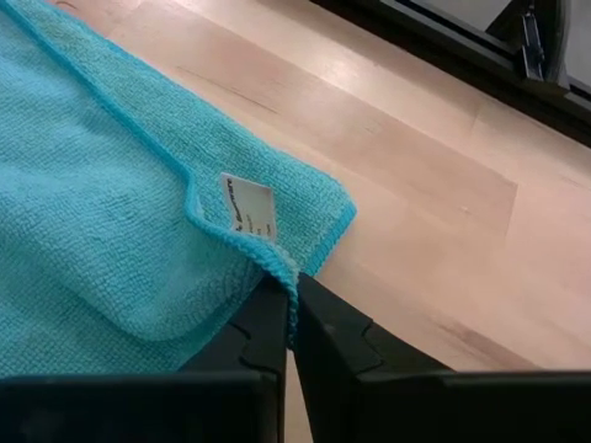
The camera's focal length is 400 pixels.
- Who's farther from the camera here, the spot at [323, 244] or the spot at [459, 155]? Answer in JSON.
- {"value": "spot at [459, 155]"}
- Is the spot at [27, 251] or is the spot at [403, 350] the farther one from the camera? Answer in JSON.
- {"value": "spot at [27, 251]"}
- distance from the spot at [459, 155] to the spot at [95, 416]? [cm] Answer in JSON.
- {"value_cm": 22.2}
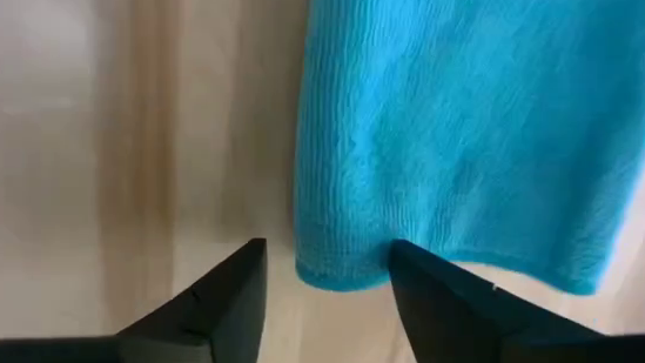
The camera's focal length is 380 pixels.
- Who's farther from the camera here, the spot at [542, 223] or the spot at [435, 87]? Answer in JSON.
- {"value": "spot at [542, 223]"}
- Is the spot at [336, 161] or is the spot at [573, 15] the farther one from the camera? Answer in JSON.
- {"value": "spot at [573, 15]"}
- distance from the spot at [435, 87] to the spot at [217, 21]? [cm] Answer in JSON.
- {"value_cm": 6.4}
